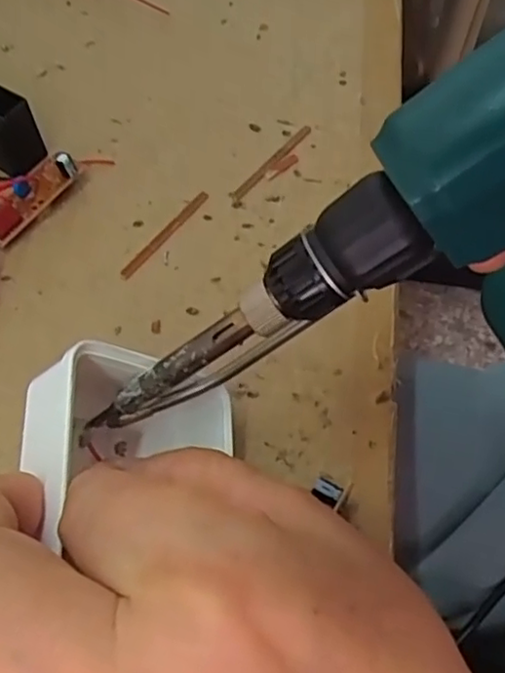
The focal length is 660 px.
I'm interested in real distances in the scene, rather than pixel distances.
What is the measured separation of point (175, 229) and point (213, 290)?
0.097 ft

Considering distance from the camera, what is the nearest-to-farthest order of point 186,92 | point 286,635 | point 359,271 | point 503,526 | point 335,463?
1. point 286,635
2. point 359,271
3. point 335,463
4. point 186,92
5. point 503,526

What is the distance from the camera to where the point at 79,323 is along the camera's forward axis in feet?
0.76

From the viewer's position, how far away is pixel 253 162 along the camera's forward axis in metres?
0.26

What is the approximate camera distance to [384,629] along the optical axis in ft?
0.41

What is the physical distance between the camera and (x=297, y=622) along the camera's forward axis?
0.11 metres

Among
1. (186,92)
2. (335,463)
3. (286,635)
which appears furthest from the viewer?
(186,92)

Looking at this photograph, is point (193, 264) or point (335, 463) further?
point (193, 264)

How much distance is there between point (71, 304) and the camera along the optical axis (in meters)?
0.23

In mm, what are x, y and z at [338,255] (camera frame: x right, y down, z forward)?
(19, -18, 147)

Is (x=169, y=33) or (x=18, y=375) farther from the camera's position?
(x=169, y=33)

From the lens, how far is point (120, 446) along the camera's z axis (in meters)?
0.20

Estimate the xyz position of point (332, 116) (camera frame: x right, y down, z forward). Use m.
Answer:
(0.034, -0.092, 0.276)

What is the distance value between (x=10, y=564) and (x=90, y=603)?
0.050 ft

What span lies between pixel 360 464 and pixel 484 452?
0.20m

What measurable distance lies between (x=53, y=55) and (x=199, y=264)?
0.423 feet

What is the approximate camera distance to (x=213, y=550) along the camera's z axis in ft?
0.37

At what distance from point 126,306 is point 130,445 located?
0.06m

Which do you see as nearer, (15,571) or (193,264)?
(15,571)

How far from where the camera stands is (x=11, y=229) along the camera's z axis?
244 mm

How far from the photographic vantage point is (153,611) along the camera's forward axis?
10.9cm

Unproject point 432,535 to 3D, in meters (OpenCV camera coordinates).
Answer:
(0.104, 0.115, 0.381)

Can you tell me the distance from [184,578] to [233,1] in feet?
0.91
